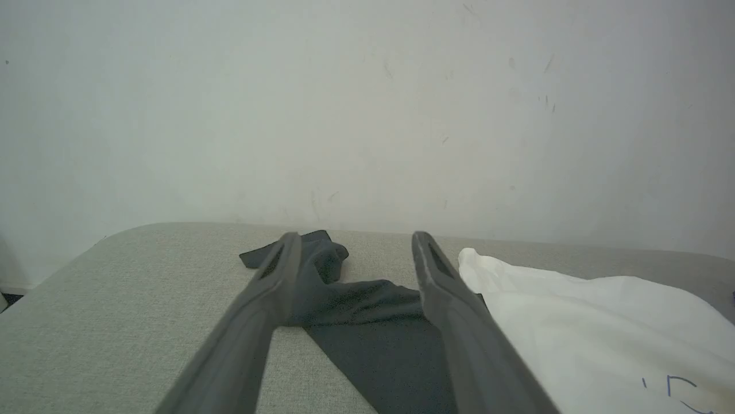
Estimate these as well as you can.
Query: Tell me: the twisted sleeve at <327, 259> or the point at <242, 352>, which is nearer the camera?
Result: point at <242, 352>
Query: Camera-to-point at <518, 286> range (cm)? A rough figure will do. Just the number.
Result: 32
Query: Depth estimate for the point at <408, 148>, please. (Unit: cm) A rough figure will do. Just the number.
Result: 52
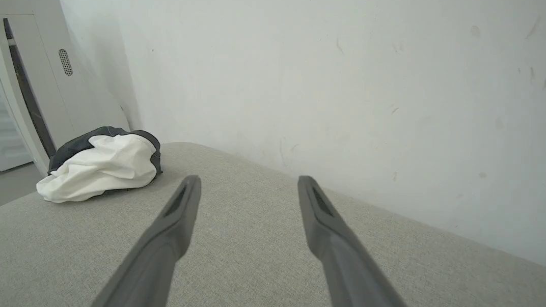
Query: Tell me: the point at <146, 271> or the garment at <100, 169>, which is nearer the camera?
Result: point at <146, 271>
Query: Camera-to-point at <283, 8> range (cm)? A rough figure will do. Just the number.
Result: 51
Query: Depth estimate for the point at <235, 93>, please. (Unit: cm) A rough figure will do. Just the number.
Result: 68
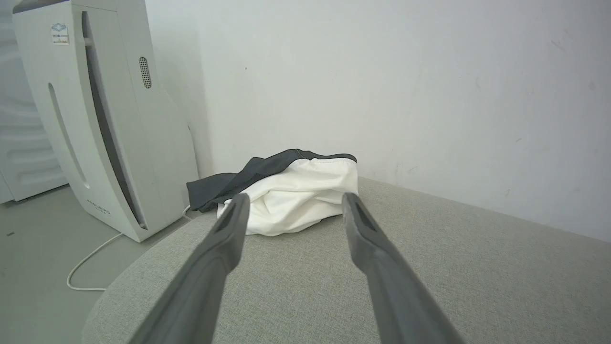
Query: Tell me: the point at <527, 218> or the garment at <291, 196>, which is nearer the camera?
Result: garment at <291, 196>
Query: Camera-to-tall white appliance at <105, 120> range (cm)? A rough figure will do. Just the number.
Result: 63
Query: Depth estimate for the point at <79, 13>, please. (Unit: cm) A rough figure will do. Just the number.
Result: 50
